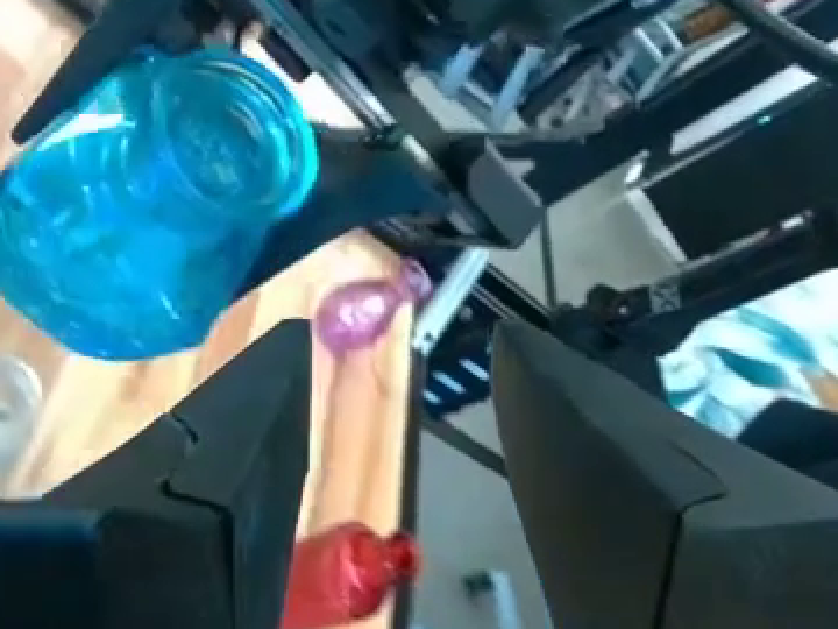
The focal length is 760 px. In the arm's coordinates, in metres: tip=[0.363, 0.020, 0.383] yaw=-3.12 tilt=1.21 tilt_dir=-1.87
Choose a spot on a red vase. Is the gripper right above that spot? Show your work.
Red vase: pixel (352, 562)
Where the gripper would land: left of the picture
Error right in the picture ≈ 0.247 m
Error up in the picture ≈ 0.102 m
Picture right, in the arm's axes = (cos(yaw), sin(yaw)) = (cos(-3.12), sin(-3.12)) = (-1.000, -0.022)
Picture up, in the arm's axes = (-sin(yaw), cos(yaw)) = (0.022, -1.000)
Move = error right · picture right + error up · picture up = 0.247 · (-1.000, -0.022) + 0.102 · (0.022, -1.000) = (-0.245, -0.107) m
Goal = tip + move = (0.363, 0.020) + (-0.245, -0.107) = (0.118, -0.087) m
Length of the move = √((-0.245)² + (-0.107)²) = 0.267 m
Lined up (within 0.02 m)? 0.267 ≥ 0.02, so no
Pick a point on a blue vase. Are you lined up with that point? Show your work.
Blue vase: pixel (140, 196)
Where the gripper would land: left of the picture
Error right in the picture ≈ -0.020 m (as if seen from straight overhead; perspective puts the point's pixel right of the landing spot)
Error up in the picture ≈ 0.070 m
Picture right, in the arm's axes = (cos(yaw), sin(yaw)) = (cos(-3.12), sin(-3.12)) = (-1.000, -0.022)
Picture up, in the arm's axes = (-sin(yaw), cos(yaw)) = (0.022, -1.000)
Move = error right · picture right + error up · picture up = -0.020 · (-1.000, -0.022) + 0.070 · (0.022, -1.000) = (0.022, -0.070) m
Goal = tip + move = (0.363, 0.020) + (0.022, -0.070) = (0.385, -0.050) m
Length of the move = √(0.022² + (-0.070)²) = 0.073 m
Lined up (within 0.02 m)? 0.073 ≥ 0.02, so no
